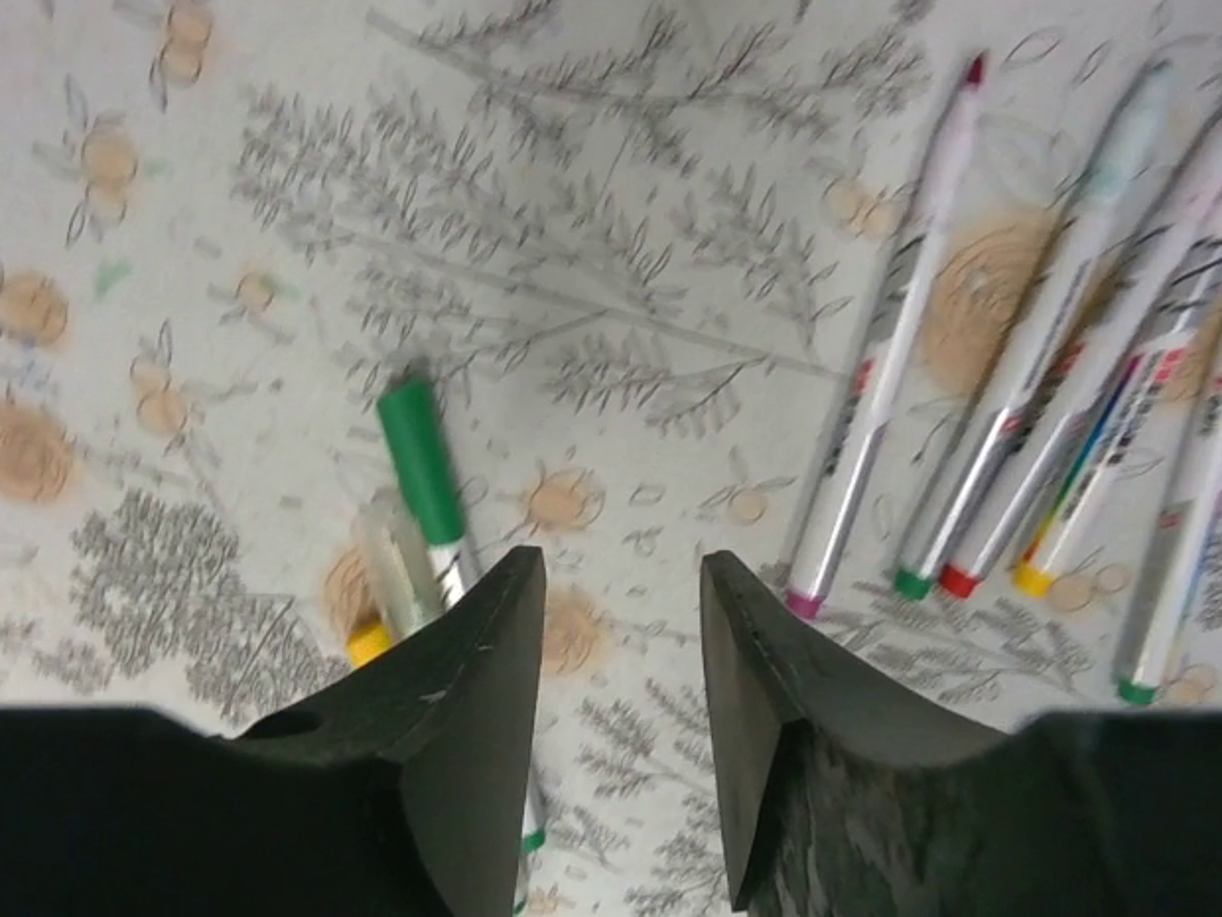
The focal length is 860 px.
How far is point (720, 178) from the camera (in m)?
0.192
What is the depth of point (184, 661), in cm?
24.1
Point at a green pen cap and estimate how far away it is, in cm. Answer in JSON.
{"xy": [407, 407], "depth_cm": 20.4}
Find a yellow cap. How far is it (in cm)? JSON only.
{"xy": [365, 630], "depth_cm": 23.3}
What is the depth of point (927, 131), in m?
0.187
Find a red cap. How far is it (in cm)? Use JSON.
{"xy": [958, 584], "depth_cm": 21.4}
